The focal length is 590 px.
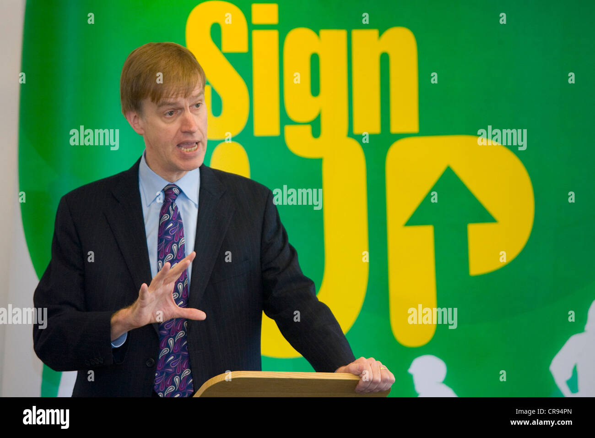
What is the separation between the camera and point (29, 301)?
3.34 m

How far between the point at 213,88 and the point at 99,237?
58.7 inches

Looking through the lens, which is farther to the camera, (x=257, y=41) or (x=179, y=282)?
(x=257, y=41)

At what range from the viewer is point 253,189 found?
7.86ft

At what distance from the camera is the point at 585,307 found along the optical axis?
11.5 feet

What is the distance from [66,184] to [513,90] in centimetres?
266

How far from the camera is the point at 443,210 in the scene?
3.50 metres

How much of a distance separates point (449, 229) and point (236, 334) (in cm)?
174

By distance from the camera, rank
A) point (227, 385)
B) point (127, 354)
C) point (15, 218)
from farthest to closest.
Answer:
1. point (15, 218)
2. point (127, 354)
3. point (227, 385)

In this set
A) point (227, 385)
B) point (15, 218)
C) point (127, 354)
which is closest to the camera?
point (227, 385)

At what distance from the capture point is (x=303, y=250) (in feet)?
11.3

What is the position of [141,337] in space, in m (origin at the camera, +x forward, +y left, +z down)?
(2.09, 0.55, 0.42)

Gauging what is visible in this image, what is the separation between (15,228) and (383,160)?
7.00ft

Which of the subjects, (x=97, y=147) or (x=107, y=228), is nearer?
(x=107, y=228)

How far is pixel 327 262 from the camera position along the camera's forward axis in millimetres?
3445

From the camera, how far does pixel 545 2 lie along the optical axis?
11.7 feet

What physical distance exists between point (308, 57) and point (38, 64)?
1533 millimetres

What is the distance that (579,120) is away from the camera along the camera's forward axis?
3.56 metres

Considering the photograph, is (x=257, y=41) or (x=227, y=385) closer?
(x=227, y=385)

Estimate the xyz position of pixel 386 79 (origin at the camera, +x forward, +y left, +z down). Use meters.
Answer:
(3.49, -0.52, -0.82)

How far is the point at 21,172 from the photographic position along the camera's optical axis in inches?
131

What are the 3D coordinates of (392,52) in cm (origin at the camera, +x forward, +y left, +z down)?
(347, -56, -98)

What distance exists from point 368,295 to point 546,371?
1.14 metres
